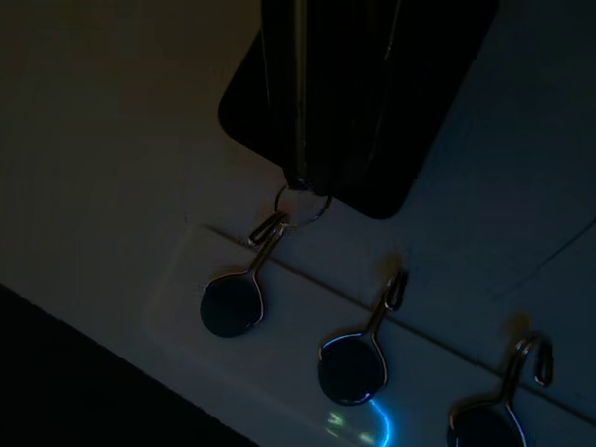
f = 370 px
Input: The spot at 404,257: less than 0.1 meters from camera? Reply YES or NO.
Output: NO
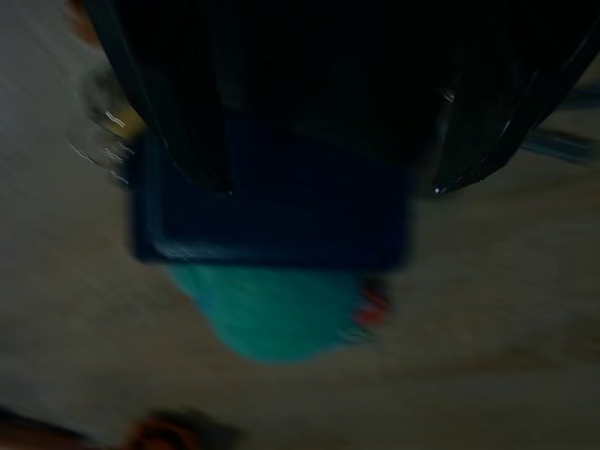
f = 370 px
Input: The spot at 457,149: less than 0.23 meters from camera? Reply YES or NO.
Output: YES
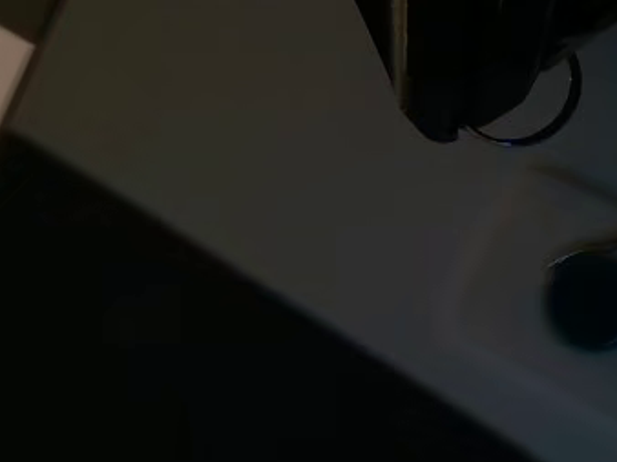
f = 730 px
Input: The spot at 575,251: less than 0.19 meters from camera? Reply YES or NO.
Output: YES
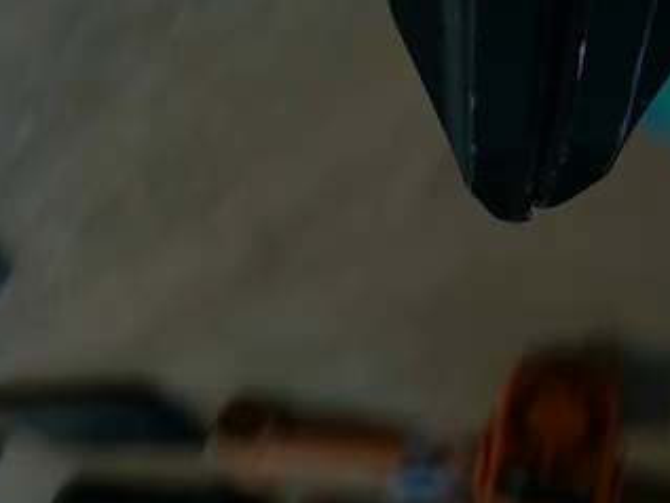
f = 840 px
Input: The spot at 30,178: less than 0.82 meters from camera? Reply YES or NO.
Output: YES
